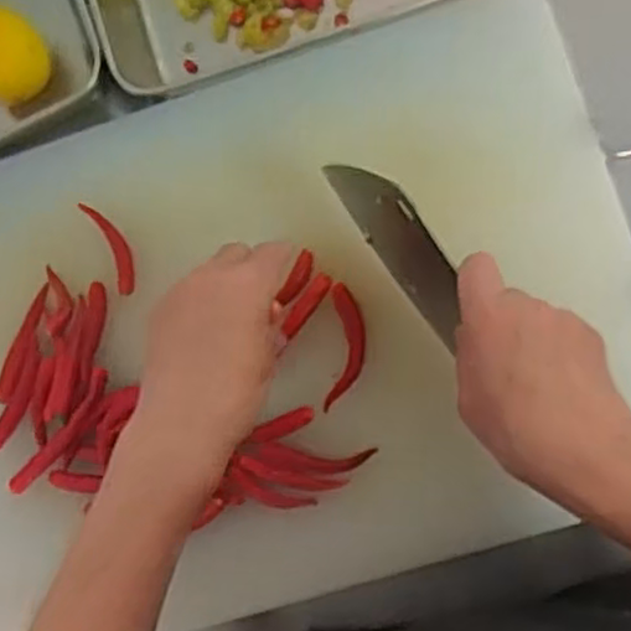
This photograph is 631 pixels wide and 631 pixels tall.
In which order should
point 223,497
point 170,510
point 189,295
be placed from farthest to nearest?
point 223,497 > point 189,295 > point 170,510

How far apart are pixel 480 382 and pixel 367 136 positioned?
0.590 feet

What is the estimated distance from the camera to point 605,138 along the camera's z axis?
1.751 ft

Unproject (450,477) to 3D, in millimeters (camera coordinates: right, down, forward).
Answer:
(79, 95, 507)

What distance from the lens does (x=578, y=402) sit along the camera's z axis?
0.383 meters

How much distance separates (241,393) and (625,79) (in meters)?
0.306

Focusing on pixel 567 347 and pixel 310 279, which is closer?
pixel 567 347

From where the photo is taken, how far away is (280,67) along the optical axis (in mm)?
520

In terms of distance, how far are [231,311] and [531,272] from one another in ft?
0.641

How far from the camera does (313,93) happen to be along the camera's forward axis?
51.5 cm

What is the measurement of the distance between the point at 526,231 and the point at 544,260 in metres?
0.021

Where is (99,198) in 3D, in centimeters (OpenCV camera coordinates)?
(-13.6, -7.3, 54.7)

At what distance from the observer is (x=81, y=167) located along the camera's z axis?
55.6 centimetres

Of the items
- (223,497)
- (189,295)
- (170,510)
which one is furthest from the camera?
(223,497)

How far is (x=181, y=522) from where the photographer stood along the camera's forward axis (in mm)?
379

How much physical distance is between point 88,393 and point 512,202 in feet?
0.906

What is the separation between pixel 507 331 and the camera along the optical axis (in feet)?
1.329

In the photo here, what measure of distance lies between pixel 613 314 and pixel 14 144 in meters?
0.386

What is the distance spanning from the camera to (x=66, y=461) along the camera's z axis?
519 mm

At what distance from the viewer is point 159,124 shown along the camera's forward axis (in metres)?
0.546

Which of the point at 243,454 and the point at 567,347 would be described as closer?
the point at 567,347

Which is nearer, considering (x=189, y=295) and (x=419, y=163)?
(x=189, y=295)

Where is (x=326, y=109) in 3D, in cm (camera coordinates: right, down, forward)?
(0.6, -12.0, 51.4)
